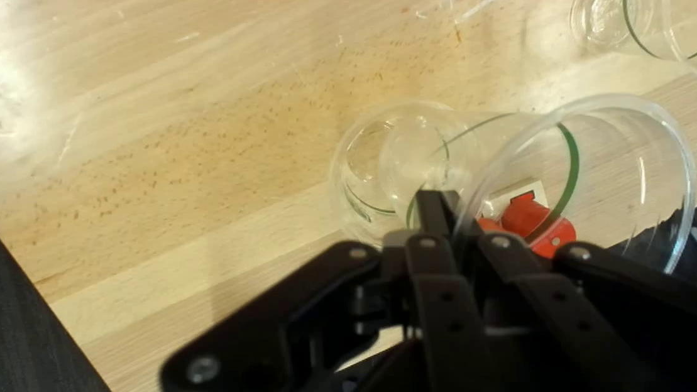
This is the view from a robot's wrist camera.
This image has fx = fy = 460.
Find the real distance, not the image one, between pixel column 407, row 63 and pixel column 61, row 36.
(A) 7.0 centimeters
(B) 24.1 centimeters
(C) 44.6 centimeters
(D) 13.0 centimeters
(B)
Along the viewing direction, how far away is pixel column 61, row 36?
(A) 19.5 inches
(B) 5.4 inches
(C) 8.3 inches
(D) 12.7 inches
(D)
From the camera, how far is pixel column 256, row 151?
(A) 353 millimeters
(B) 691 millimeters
(A)
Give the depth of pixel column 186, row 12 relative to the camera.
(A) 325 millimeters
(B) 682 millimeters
(A)
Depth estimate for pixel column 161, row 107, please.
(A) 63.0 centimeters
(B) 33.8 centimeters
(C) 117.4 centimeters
(B)
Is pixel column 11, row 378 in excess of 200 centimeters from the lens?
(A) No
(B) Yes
(A)
